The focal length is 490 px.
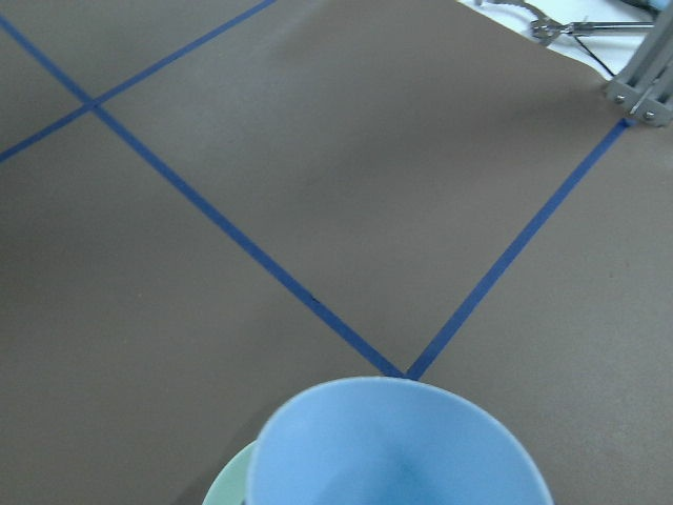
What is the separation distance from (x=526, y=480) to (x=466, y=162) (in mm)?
333

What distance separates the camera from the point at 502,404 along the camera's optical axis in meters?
0.347

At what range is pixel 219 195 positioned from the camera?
43.3 cm

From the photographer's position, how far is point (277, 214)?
42.4 centimetres

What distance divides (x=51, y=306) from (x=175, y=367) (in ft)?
0.372

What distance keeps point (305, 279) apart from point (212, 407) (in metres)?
0.119

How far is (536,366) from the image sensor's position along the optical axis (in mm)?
362

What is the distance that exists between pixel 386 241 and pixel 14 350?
297mm

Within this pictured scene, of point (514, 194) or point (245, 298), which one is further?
point (514, 194)

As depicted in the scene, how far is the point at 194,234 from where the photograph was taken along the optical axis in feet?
1.350

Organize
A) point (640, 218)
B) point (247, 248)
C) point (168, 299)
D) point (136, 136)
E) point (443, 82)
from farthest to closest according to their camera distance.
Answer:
point (443, 82) > point (136, 136) > point (640, 218) > point (247, 248) > point (168, 299)

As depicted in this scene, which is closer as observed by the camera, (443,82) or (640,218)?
(640,218)

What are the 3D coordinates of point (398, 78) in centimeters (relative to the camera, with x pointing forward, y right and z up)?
(51.5, 6.5, 18.3)

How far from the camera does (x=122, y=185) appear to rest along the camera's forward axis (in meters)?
0.435

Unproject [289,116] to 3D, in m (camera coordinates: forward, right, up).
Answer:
(0.484, -0.047, 0.134)

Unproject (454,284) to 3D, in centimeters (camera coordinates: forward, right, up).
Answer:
(39.4, 9.6, -2.8)

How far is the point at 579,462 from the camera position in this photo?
12.96 inches

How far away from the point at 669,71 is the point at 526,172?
0.520ft

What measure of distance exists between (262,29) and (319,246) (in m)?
0.292

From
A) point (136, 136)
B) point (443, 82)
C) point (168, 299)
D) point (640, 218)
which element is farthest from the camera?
point (443, 82)

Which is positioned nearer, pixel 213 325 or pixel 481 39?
pixel 213 325

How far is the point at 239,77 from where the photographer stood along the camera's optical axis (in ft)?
1.671

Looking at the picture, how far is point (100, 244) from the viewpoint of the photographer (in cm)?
40.4
